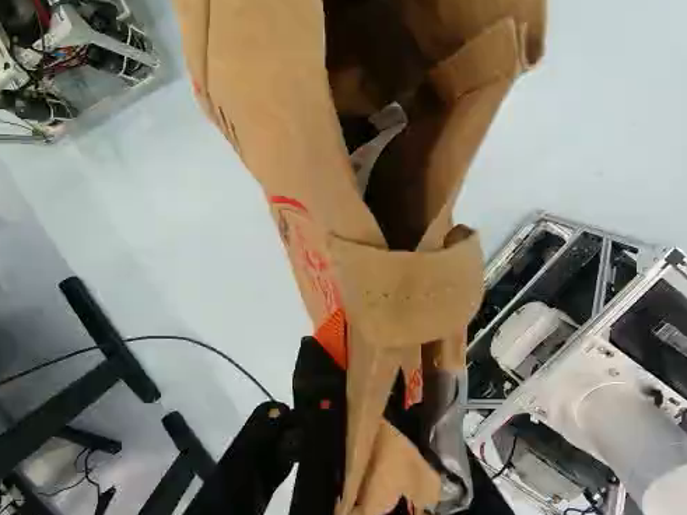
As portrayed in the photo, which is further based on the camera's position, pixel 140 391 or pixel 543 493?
pixel 140 391

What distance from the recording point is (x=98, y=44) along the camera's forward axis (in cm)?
75.5

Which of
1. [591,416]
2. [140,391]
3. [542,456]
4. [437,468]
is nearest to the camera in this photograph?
[437,468]

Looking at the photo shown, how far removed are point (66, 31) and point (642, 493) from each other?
1.264 metres

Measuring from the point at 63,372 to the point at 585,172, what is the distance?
2136mm

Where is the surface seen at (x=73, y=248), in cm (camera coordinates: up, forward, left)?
(3.4, 125.7, 101.2)

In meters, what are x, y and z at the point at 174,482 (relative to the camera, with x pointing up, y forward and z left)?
(-0.847, 1.227, 0.639)

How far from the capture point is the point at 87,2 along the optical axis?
2.617 ft

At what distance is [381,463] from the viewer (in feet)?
0.331

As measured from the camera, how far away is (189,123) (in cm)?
108.9

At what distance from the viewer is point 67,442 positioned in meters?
1.513

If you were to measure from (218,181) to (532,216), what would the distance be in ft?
3.369

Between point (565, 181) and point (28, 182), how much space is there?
182.5cm

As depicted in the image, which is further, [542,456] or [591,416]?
[542,456]

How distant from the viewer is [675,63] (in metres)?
0.910

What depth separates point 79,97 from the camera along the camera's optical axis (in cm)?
106.4

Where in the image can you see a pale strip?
(379, 146)

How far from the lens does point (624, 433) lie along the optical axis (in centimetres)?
48.7
